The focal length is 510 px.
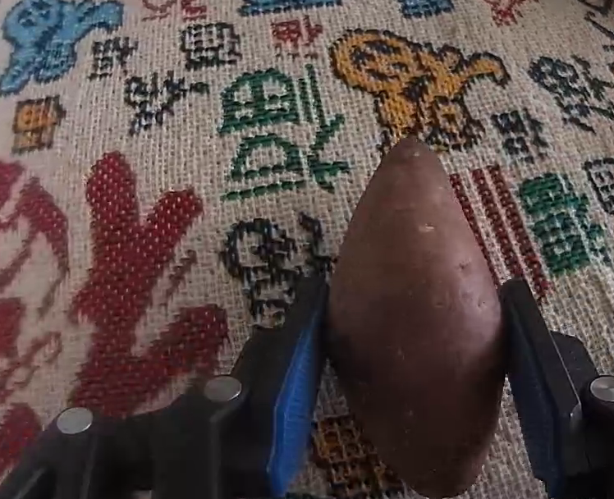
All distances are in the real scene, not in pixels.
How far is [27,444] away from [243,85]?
13.2 cm

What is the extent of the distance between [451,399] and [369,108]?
9.9cm

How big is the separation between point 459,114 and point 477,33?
39 millimetres

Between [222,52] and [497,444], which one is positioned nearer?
[497,444]

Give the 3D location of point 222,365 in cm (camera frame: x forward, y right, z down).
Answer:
(13.1, -2.3, 3.1)

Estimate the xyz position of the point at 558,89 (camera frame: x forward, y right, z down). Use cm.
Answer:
(15.8, 8.9, -5.6)

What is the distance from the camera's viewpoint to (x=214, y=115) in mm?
158

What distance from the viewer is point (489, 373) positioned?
9.5 cm

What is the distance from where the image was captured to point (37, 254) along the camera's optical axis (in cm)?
14.2

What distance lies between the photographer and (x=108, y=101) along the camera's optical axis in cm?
16.2

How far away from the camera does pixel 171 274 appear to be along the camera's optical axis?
139mm

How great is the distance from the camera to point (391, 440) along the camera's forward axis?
98 millimetres

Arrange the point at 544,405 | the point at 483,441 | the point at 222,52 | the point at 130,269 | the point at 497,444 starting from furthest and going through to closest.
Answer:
the point at 222,52
the point at 130,269
the point at 497,444
the point at 483,441
the point at 544,405

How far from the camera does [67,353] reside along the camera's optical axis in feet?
0.43

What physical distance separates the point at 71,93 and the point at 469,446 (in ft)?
0.54

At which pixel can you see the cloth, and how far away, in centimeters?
[130,80], 16.5 centimeters

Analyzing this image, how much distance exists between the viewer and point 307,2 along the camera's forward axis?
175 millimetres
